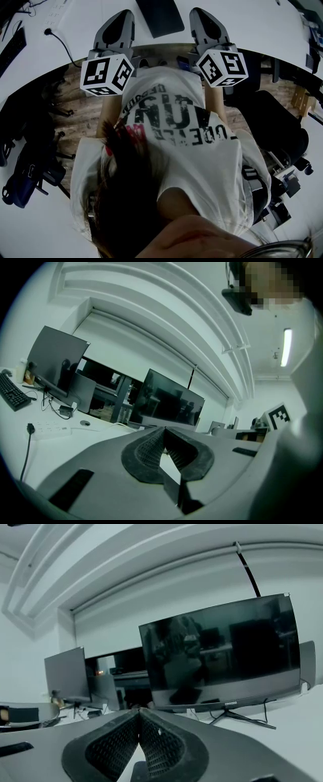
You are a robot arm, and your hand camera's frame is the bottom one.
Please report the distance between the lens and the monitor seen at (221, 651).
401mm
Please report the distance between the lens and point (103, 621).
1000mm
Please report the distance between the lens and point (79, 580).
858mm
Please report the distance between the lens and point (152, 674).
473mm
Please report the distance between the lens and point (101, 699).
708mm
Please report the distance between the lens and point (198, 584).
780mm
